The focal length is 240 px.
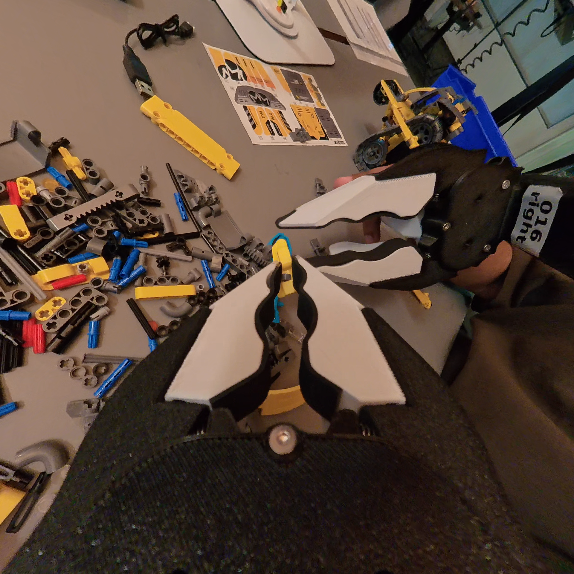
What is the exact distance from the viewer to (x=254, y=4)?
34.1cm

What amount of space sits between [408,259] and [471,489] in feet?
0.490

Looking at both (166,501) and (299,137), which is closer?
(166,501)

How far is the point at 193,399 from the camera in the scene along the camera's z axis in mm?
64

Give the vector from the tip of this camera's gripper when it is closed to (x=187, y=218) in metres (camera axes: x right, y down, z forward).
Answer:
(-0.083, -0.043, 0.049)

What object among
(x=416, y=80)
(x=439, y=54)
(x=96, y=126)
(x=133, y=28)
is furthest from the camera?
(x=439, y=54)

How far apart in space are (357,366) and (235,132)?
0.916 feet

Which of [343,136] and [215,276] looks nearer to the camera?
[215,276]

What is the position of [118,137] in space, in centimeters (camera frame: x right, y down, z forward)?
(-13.4, -11.9, 19.1)

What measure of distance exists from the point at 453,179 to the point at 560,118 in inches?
271.00

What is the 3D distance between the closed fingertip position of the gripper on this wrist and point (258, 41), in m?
0.366

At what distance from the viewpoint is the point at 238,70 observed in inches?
11.50

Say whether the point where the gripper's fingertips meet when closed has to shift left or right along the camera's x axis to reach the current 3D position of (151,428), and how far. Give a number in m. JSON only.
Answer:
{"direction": "left", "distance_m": 0.032}

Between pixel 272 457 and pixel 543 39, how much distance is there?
7.140 metres

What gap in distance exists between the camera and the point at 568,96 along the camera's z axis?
414.6 cm

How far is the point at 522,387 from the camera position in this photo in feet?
0.917

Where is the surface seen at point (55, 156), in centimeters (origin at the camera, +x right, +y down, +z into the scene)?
(-15.6, -8.8, 16.2)

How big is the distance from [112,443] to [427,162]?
0.626 ft

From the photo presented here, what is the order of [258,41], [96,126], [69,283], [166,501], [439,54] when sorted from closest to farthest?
[166,501]
[69,283]
[96,126]
[258,41]
[439,54]

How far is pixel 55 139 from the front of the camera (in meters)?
0.166

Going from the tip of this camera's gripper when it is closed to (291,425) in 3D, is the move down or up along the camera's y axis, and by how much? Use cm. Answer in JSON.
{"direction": "down", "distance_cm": 4.7}

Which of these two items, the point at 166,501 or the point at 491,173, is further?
the point at 491,173

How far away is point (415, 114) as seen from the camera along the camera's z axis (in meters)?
0.348

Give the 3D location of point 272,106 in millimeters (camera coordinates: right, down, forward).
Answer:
(-19, -231, 309)

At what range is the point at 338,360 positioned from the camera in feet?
0.245

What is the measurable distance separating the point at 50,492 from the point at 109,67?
0.301 metres

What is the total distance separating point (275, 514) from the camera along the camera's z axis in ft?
0.138
